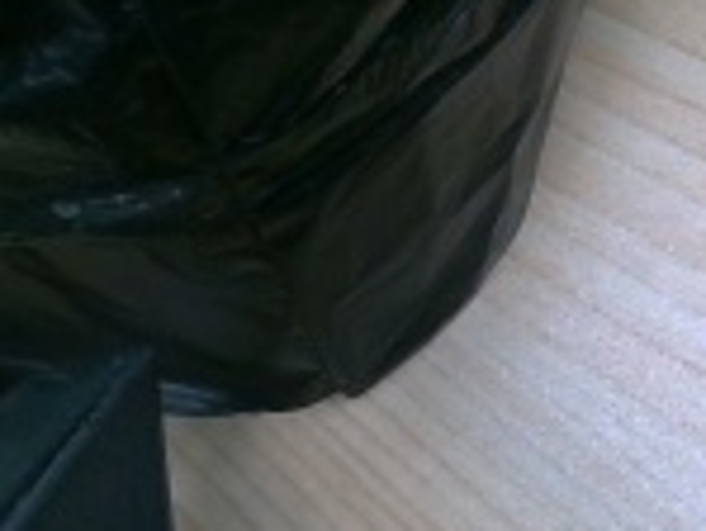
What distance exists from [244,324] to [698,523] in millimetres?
50

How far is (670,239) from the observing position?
11.7cm

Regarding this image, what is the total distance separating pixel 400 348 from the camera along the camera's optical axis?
0.110 meters

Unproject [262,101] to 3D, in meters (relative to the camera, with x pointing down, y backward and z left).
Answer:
(-0.012, -0.077, 0.006)

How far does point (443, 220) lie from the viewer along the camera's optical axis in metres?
0.098

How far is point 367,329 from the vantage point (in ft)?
0.333

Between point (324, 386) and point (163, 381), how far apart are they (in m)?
0.017

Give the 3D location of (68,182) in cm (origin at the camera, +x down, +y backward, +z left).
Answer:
(-0.6, -8.0, 2.1)

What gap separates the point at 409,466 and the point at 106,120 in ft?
0.162

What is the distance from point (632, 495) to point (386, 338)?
0.030 m

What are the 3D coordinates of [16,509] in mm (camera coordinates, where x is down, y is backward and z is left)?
(15, -65, 20)

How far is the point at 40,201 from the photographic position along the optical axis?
0.083 m

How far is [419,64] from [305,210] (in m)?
0.015

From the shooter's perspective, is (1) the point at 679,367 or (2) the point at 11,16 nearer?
(2) the point at 11,16

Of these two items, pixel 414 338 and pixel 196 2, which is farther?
pixel 414 338

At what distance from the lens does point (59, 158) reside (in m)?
0.078

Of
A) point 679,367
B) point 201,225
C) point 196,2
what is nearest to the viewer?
point 196,2

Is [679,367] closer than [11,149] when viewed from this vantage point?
No

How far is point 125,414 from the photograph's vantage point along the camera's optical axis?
0.080m

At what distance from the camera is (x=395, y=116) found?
85mm

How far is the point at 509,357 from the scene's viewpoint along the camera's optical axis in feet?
0.364

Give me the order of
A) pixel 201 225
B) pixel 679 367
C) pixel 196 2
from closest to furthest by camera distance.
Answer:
1. pixel 196 2
2. pixel 201 225
3. pixel 679 367
